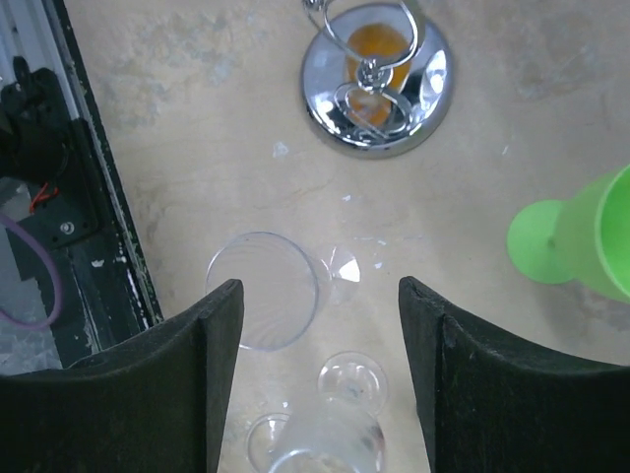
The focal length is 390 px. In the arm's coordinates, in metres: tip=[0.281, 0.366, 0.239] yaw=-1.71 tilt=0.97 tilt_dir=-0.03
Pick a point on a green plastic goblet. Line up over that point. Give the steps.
Green plastic goblet: pixel (576, 236)
Going straight down, the gripper lands at: (359, 273)
Gap right in the image: about 0.131 m
Gap up in the image: about 0.021 m
Image right, in the arm's axes = (cos(yaw), sin(yaw)) = (cos(-1.71), sin(-1.71)) = (-0.139, -0.990)
Image up, in the arm's axes = (-sin(yaw), cos(yaw)) = (0.990, -0.139)
Move = gap right * image right + gap up * image up = 0.131 * (-0.139, -0.990) + 0.021 * (0.990, -0.139) = (0.003, -0.133) m
New position = tip + move = (0.281, 0.366) + (0.003, -0.133) = (0.284, 0.233) m
Distance to move = sqrt(0.003^2 + (-0.133)^2) = 0.133 m
Lined up already (within 0.02 m)? 0.133 >= 0.02, so no
